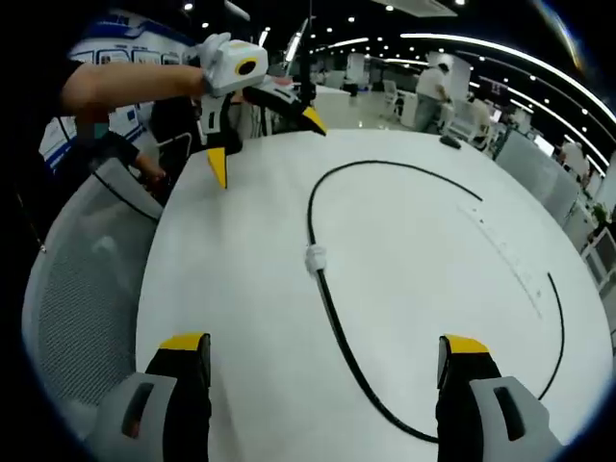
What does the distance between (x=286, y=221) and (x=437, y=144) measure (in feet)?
1.931

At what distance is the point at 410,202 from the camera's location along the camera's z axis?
32.1cm

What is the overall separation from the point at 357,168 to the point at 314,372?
0.372 meters

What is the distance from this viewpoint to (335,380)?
0.496 feet

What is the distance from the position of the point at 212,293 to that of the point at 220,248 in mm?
71

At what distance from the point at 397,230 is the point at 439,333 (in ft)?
0.508

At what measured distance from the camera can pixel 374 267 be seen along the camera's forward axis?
23.6 centimetres

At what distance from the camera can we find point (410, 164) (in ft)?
1.385

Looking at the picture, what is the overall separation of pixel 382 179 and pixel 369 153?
12.9cm

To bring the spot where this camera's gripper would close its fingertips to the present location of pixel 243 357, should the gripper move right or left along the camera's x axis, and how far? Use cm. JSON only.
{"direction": "left", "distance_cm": 7.5}

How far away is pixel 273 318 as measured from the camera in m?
0.197

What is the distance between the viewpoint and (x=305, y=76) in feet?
1.809

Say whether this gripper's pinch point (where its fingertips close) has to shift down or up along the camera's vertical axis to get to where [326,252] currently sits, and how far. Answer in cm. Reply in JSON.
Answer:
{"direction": "up", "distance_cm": 4.4}

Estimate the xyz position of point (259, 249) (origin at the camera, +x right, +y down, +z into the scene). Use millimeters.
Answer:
(-74, 15, 261)

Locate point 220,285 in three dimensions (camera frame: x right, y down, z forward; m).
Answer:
(-0.115, 0.057, 0.224)

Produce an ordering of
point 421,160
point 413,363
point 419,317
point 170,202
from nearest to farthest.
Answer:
point 413,363
point 419,317
point 170,202
point 421,160

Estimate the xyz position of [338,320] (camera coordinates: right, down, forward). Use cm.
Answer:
(2.3, 8.3, 19.2)

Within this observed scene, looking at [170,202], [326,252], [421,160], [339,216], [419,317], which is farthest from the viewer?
[421,160]

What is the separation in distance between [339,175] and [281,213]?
0.488 feet

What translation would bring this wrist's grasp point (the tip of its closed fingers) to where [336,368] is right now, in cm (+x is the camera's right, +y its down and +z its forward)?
(1.5, 5.7, 3.4)

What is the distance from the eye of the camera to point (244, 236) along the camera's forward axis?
10.98 inches

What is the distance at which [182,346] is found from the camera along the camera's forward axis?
7.7 cm

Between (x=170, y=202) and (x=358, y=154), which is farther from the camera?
(x=358, y=154)

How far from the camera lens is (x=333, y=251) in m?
0.255

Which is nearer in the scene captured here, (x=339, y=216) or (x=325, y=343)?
(x=325, y=343)

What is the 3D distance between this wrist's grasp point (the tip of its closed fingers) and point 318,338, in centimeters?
6.6
